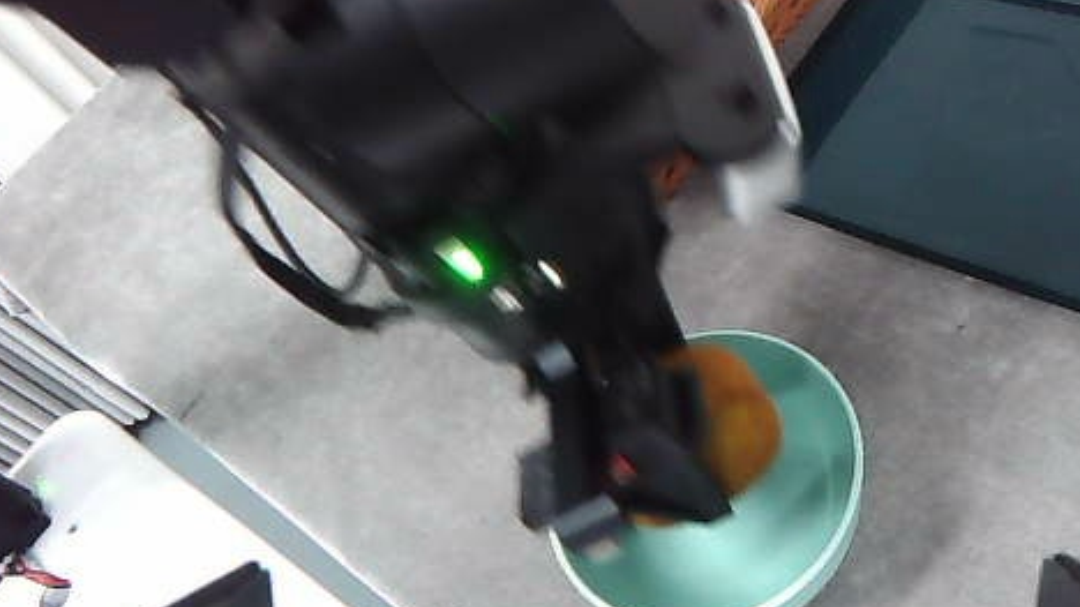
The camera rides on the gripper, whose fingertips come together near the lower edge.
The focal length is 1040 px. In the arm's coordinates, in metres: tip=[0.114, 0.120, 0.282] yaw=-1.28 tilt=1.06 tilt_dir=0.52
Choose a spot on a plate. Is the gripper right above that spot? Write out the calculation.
Plate: pixel (1076, 148)
Where the gripper would land: below the picture
Error right in the picture ≈ 0.096 m
Error up in the picture ≈ 0.293 m
Picture right, in the arm's axes = (cos(yaw), sin(yaw)) = (cos(-1.28), sin(-1.28)) = (0.287, -0.958)
Picture up, in the arm's axes = (-sin(yaw), cos(yaw)) = (0.958, 0.287)
Move = error right · picture right + error up · picture up = 0.096 · (0.287, -0.958) + 0.293 · (0.958, 0.287) = (0.308, -0.008) m
Target = tip + move = (0.114, 0.120) + (0.308, -0.008) = (0.422, 0.112) m
Length of the move = √(0.308² + (-0.008)²) = 0.308 m
Lined up (within 0.02 m)? 0.308 ≥ 0.02, so no
